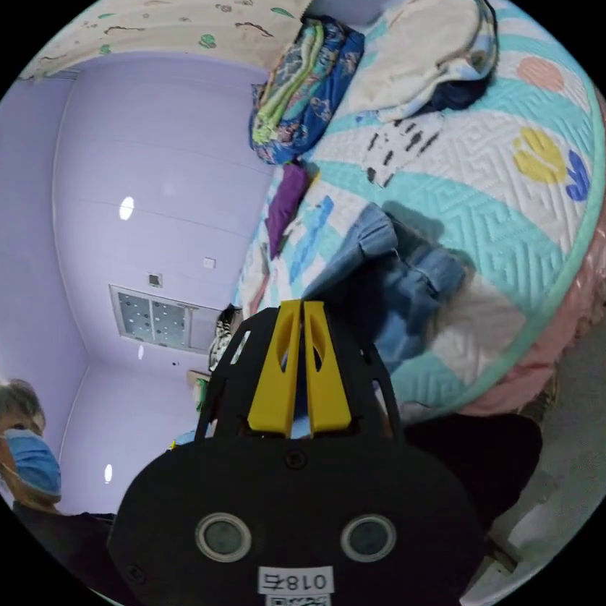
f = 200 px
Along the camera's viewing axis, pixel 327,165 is 569 mm out.
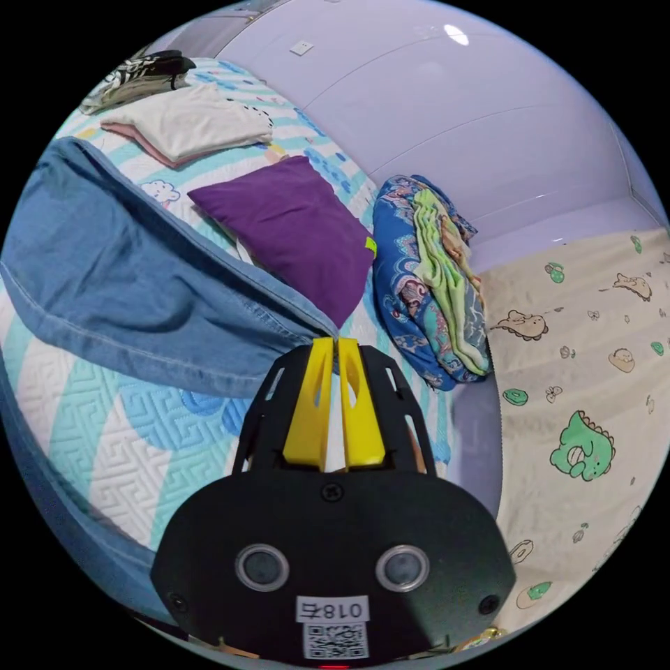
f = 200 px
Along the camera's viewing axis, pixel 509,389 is 543 mm out.
